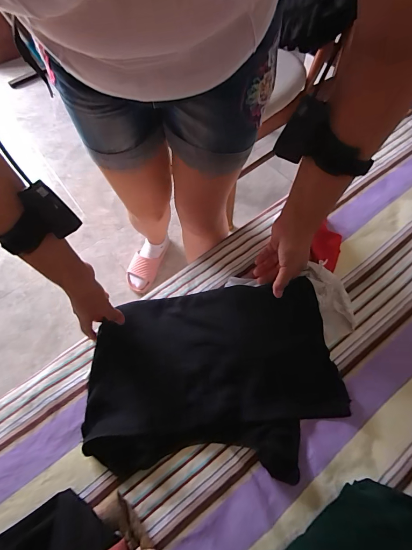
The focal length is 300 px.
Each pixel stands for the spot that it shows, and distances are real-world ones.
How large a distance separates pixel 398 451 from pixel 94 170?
154.1 cm

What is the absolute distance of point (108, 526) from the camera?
39.7 cm

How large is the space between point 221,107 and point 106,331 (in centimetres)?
42.1

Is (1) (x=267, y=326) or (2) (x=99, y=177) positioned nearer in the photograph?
(1) (x=267, y=326)

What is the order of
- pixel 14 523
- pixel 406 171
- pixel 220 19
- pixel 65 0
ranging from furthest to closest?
pixel 406 171 → pixel 14 523 → pixel 220 19 → pixel 65 0

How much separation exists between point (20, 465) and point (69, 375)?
14.0 centimetres

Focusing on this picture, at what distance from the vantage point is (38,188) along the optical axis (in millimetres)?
357

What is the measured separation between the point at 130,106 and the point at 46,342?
800mm

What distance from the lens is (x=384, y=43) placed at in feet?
0.896

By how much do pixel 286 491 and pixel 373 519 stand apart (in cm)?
11.2

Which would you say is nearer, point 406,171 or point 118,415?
point 118,415

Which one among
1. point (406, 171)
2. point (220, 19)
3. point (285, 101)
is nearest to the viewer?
point (220, 19)

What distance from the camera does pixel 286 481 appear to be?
16.97 inches

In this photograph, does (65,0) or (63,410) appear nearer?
(65,0)

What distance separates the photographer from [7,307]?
3.479 ft

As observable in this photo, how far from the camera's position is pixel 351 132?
33.2cm

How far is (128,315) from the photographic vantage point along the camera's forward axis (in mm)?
568

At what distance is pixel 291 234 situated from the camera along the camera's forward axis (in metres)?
0.436

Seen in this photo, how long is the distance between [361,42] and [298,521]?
0.571 meters

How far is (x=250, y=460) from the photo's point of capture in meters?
0.449

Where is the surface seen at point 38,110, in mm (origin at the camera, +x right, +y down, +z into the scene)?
(-830, -819, 1505)

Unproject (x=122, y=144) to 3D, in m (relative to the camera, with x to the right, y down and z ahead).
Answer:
(-0.144, -0.226, 0.524)

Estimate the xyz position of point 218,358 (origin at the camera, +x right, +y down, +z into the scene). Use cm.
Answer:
(2.0, 14.0, 51.0)
